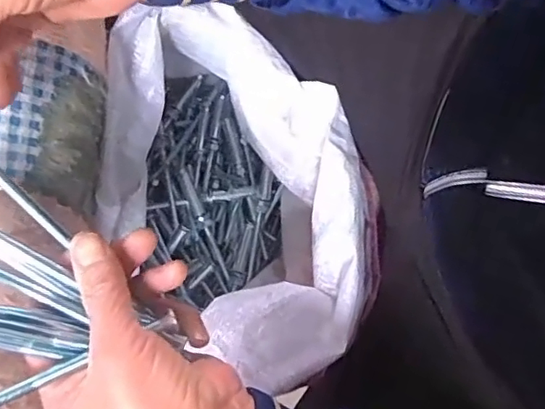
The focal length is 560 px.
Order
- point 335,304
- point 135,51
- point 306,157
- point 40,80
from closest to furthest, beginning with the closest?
point 40,80 → point 335,304 → point 135,51 → point 306,157

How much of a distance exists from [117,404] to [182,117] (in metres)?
0.39

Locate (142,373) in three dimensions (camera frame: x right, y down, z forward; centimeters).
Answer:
(-5.5, 7.1, 23.4)

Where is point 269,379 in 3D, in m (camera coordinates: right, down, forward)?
(-0.002, 0.107, 0.341)

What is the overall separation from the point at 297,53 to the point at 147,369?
0.29 meters

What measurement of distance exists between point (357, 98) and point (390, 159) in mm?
54

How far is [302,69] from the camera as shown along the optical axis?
0.45 meters

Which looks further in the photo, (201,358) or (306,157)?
(306,157)

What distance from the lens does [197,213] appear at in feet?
1.73

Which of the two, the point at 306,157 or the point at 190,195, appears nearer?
the point at 306,157

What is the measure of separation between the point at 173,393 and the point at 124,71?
263 mm

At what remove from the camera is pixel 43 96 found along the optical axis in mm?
311

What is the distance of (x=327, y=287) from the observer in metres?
0.39

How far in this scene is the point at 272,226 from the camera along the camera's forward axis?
582 millimetres

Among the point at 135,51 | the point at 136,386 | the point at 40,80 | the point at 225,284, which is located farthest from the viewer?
the point at 225,284

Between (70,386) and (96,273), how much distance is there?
5.1 centimetres

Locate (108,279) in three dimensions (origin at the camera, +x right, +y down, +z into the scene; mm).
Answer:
(-74, 34, 250)

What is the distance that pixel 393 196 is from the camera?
434 millimetres

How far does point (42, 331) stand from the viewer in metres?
0.25

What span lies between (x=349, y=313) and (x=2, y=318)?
210mm

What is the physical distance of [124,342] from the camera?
241 millimetres

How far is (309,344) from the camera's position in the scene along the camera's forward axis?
0.36 meters

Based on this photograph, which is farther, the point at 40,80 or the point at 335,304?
the point at 335,304
